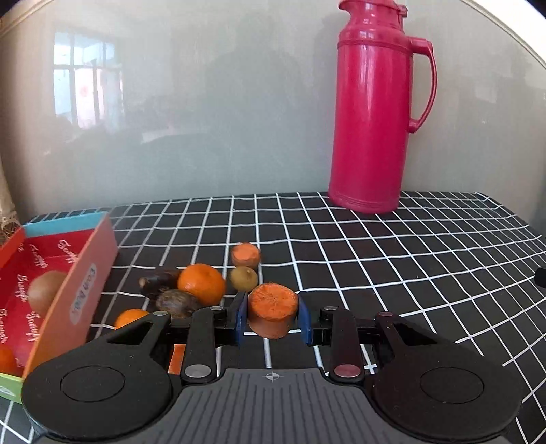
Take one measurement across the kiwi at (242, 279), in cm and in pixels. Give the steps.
True size ≈ 2.6 cm
Opposite edges: (230, 279), (257, 279)
Apparent size = 257 - 230 = 27 px
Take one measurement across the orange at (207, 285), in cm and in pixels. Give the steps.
True size ≈ 4.1 cm
Opposite edges: (183, 270), (223, 296)
Apparent size = sqrt((223 - 183)^2 + (296 - 270)^2) = 48 px
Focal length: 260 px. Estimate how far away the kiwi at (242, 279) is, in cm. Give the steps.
Distance from the camera = focal length * true size / apparent size = 260 * 2.6 / 27 = 25.0 cm
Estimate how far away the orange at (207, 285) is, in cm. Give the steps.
Distance from the camera = focal length * true size / apparent size = 260 * 4.1 / 48 = 22.2 cm
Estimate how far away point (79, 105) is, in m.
0.352
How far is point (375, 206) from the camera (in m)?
0.394
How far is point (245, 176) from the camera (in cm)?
47.4
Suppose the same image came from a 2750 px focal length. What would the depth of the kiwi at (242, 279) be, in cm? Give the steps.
Distance from the camera = focal length * true size / apparent size = 2750 * 2.6 / 27 = 264.8 cm
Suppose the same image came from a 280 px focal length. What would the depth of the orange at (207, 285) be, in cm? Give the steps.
Distance from the camera = focal length * true size / apparent size = 280 * 4.1 / 48 = 23.9 cm
